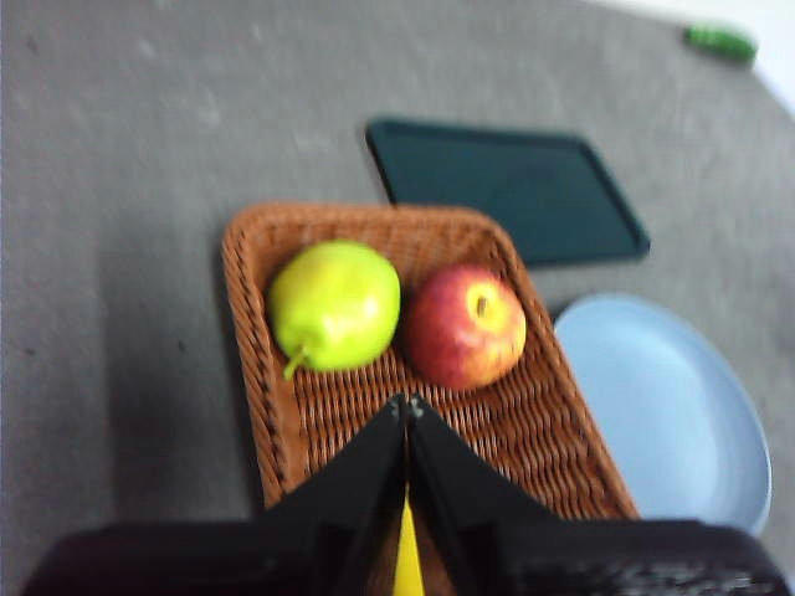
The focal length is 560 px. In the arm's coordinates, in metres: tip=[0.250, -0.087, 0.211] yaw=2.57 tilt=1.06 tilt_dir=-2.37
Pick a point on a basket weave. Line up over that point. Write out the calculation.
Basket weave: pixel (526, 422)
Spot straight below the gripper: (258, 587)
Gap right in the image: about 0.146 m
Gap up in the image: about 0.098 m
Image right, in the arm's axes = (cos(yaw), sin(yaw)) = (cos(2.57), sin(2.57)) = (-0.841, 0.541)
Image up, in the arm's axes = (-sin(yaw), cos(yaw)) = (-0.541, -0.841)
Move = gap right * image right + gap up * image up = 0.146 * (-0.841, 0.541) + 0.098 * (-0.541, -0.841) = (-0.176, -0.003) m
Target = tip + move = (0.250, -0.087) + (-0.176, -0.003) = (0.074, -0.090) m
Length of the move = sqrt((-0.176)^2 + (-0.003)^2) = 0.176 m
Lined up already (within 0.02 m)? 0.176 >= 0.02, so no
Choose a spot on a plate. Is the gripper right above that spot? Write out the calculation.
Plate: pixel (675, 415)
Spot straight below the gripper: (258, 587)
Gap right in the image: about 0.310 m
Gap up in the image: about 0.146 m
Image right, in the arm's axes = (cos(yaw), sin(yaw)) = (cos(2.57), sin(2.57)) = (-0.841, 0.541)
Image up, in the arm's axes = (-sin(yaw), cos(yaw)) = (-0.541, -0.841)
Move = gap right * image right + gap up * image up = 0.310 * (-0.841, 0.541) + 0.146 * (-0.541, -0.841) = (-0.340, 0.045) m
Target = tip + move = (0.250, -0.087) + (-0.340, 0.045) = (-0.090, -0.042) m
Length of the move = sqrt((-0.340)^2 + 0.045^2) = 0.343 m
Lined up (within 0.02 m)? 0.343 >= 0.02, so no
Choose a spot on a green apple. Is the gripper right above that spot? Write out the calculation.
Green apple: pixel (332, 301)
Spot straight below the gripper: (258, 587)
Gap right in the image: about 0.004 m
Gap up in the image: about 0.118 m
Image right, in the arm's axes = (cos(yaw), sin(yaw)) = (cos(2.57), sin(2.57)) = (-0.841, 0.541)
Image up, in the arm's axes = (-sin(yaw), cos(yaw)) = (-0.541, -0.841)
Move = gap right * image right + gap up * image up = 0.004 * (-0.841, 0.541) + 0.118 * (-0.541, -0.841) = (-0.067, -0.097) m
Target = tip + move = (0.250, -0.087) + (-0.067, -0.097) = (0.183, -0.184) m
Length of the move = sqrt((-0.067)^2 + (-0.097)^2) = 0.118 m
Lined up (within 0.02 m)? 0.118 >= 0.02, so no
